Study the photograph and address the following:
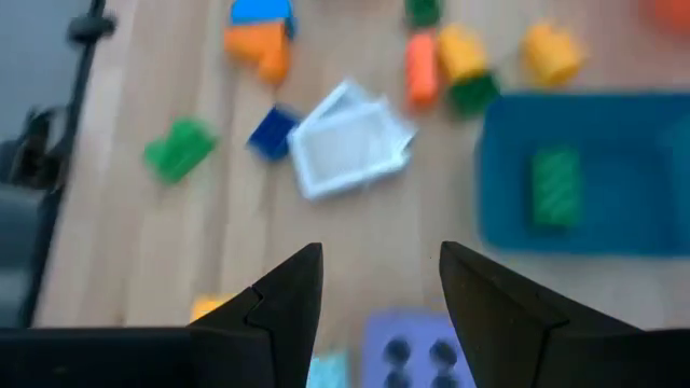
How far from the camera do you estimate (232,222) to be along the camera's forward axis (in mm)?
338

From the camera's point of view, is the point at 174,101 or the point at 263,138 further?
the point at 174,101

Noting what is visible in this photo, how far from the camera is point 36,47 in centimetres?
42.7

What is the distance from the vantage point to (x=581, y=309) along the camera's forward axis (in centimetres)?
6.3

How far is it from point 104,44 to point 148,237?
254 millimetres

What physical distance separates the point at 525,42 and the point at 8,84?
58.5 cm

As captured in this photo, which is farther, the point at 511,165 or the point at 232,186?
the point at 232,186

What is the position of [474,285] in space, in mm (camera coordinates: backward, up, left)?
(-81, -21, -30)

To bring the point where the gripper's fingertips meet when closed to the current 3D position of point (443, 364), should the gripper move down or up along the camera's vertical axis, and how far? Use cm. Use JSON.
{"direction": "down", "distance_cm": 8.6}

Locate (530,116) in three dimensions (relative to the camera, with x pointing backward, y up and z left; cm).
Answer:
(-29.5, 6.8, -15.8)

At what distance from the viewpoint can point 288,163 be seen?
1.139ft

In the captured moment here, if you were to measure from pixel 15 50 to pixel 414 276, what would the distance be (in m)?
0.55

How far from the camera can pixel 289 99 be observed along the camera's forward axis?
0.37 metres

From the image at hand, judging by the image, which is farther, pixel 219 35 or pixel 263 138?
pixel 219 35

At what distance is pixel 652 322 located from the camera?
275 mm

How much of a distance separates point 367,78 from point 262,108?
115 millimetres

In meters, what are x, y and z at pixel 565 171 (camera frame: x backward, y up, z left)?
(-0.293, 0.021, -0.186)

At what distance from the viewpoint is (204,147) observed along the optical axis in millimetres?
350

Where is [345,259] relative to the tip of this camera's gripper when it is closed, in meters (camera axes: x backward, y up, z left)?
(-0.207, -0.038, 0.011)

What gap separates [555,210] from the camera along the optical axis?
0.938 feet

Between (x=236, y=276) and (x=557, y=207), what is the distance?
28.7cm

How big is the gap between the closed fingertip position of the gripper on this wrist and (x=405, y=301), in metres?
0.21

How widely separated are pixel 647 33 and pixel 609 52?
0.04m

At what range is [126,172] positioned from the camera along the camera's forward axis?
366 millimetres

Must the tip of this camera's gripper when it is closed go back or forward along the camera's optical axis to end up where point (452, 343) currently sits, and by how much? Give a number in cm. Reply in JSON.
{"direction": "forward", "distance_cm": 10.9}
